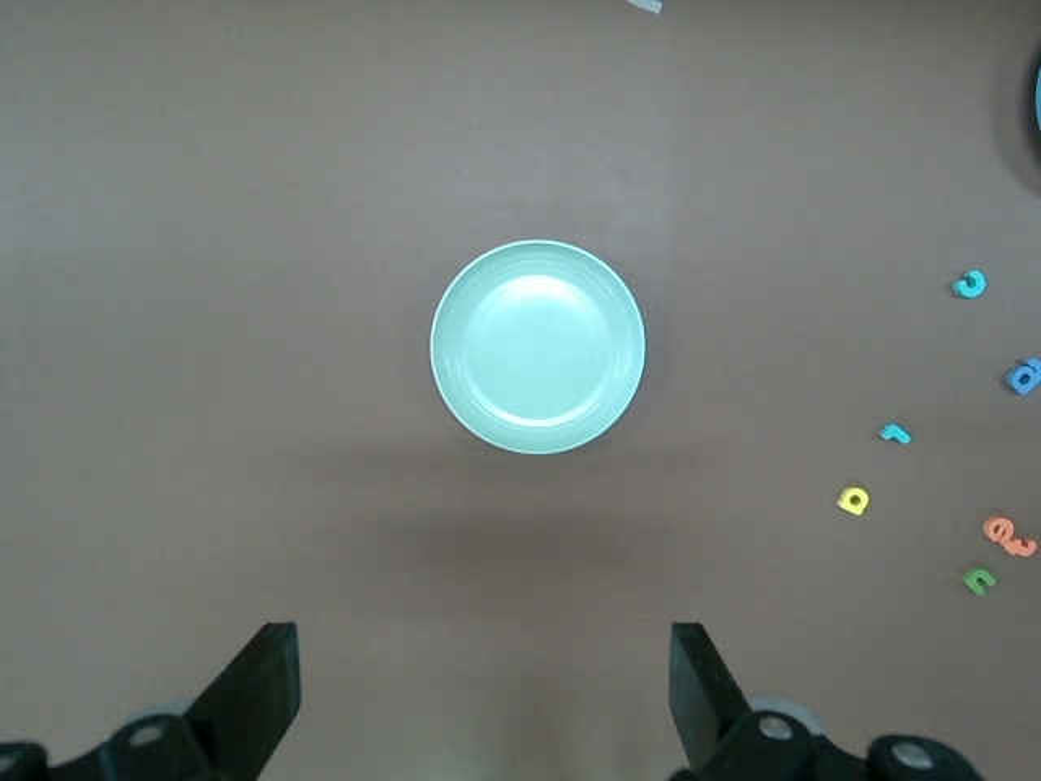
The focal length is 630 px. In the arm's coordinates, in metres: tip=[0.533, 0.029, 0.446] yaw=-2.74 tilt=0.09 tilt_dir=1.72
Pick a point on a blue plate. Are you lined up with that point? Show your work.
Blue plate: at (537, 334)
Where the gripper would land: (525, 381)
Offset right in the picture ≈ 0.012 m
Offset up in the picture ≈ 0.045 m
Picture right, in the arm's axes = (cos(yaw), sin(yaw)) = (cos(-2.74), sin(-2.74)) = (-0.920, -0.391)
Picture up, in the arm's axes = (-sin(yaw), cos(yaw)) = (0.391, -0.920)
Move = offset right · picture right + offset up · picture up = 0.012 · (-0.920, -0.391) + 0.045 · (0.391, -0.920) = (0.007, -0.046) m
Target = tip + move = (0.533, 0.029) + (0.007, -0.046) = (0.540, -0.017) m
Distance to move = √(0.007² + (-0.046)²) = 0.047 m
Lined up (within 0.02 m)? 0.047 ≥ 0.02, so no
